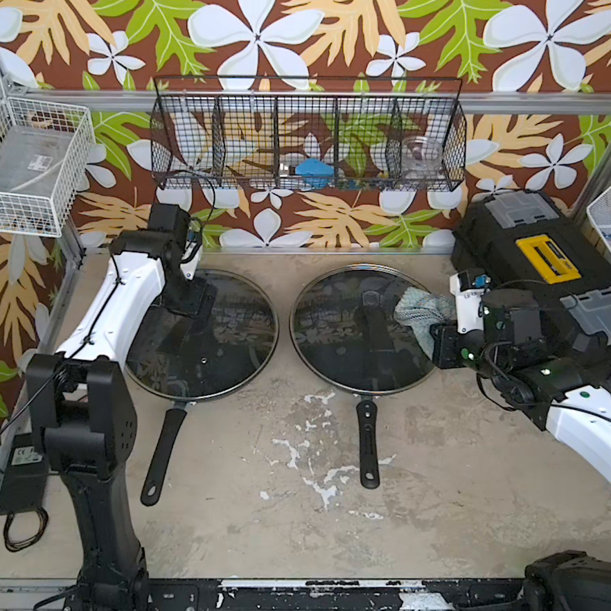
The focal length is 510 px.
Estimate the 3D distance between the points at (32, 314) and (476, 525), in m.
0.954
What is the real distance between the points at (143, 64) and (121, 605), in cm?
86.1
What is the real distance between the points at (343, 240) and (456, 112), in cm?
41.2
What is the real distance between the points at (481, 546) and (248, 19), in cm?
95.0
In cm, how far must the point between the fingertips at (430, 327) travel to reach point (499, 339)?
20.4
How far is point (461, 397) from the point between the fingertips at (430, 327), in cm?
22.5
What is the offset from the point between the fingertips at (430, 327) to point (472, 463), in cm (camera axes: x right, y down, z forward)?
9.5, 24.8, 6.8
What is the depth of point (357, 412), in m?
0.885
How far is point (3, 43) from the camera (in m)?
0.888
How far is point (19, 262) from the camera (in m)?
1.034
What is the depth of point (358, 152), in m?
1.021
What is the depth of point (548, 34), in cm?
87.6
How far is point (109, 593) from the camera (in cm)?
64.4
